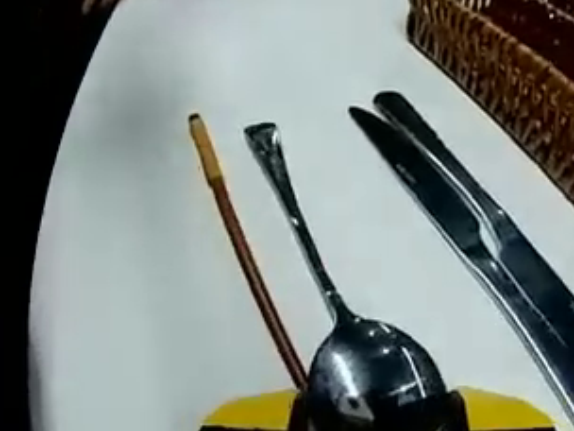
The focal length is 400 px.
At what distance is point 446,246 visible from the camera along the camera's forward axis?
0.160 m

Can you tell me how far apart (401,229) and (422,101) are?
99 millimetres

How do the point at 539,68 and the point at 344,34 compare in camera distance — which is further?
the point at 344,34

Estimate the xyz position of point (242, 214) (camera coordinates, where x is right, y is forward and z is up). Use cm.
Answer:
(-2.1, 18.7, 0.0)

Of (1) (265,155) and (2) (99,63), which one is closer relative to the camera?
(1) (265,155)

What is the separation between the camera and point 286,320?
0.493 feet

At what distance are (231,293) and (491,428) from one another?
0.112 metres

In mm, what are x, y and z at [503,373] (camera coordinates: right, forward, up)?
(76, 121, -59)

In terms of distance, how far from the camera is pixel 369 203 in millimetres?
181

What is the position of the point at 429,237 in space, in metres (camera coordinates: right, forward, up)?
(0.061, 0.164, -0.009)

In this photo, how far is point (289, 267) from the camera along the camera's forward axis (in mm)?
165

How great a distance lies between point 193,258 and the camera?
0.176m

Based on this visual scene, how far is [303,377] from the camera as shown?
13.4 cm

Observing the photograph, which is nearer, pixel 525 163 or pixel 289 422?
pixel 289 422

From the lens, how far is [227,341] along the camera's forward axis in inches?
5.84

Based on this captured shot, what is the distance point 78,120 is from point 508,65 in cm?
29.7

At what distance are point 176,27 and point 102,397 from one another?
1.110ft

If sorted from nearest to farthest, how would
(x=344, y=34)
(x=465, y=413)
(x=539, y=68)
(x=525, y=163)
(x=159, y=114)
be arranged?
(x=465, y=413), (x=539, y=68), (x=525, y=163), (x=159, y=114), (x=344, y=34)

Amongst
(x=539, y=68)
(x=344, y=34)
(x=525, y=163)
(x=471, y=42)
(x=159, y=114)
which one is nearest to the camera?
(x=539, y=68)

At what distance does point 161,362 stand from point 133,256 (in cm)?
5.7

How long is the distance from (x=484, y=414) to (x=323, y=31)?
298 millimetres

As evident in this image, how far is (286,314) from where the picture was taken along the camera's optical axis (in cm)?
15.2

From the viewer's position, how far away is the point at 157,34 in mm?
352
